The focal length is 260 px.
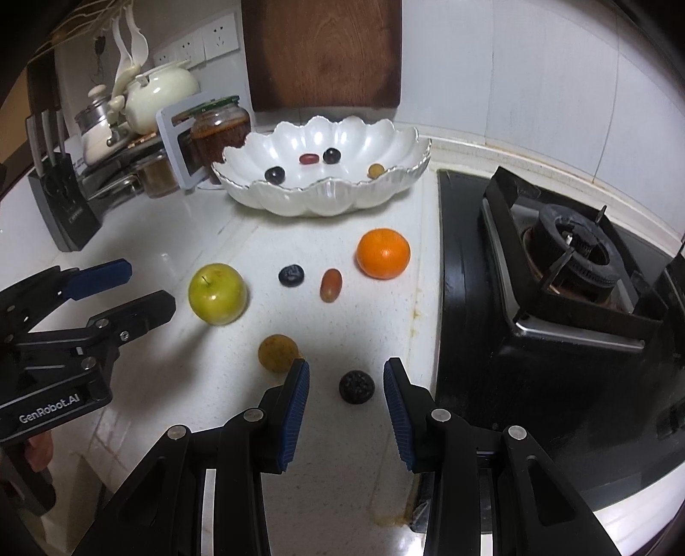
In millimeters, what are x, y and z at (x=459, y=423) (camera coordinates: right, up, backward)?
(35, -40, -70)

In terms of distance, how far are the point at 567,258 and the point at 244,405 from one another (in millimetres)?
264

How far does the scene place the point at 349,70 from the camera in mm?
304

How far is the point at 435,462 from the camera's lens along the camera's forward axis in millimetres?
64

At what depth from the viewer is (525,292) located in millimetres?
162

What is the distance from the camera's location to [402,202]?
1.025ft

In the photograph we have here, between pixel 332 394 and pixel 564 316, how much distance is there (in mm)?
182

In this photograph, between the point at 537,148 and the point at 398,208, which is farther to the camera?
the point at 537,148

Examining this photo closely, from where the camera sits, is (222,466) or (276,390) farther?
(276,390)

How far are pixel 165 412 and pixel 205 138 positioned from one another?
37.6 cm

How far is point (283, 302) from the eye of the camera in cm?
21.8

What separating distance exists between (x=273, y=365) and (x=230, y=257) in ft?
0.494

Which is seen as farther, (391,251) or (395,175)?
(395,175)

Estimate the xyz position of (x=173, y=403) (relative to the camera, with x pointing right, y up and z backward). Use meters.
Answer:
(-0.133, -0.084, -0.159)

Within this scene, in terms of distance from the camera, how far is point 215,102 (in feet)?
0.955

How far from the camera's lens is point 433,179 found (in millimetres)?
356

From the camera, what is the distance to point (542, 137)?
12.02 inches
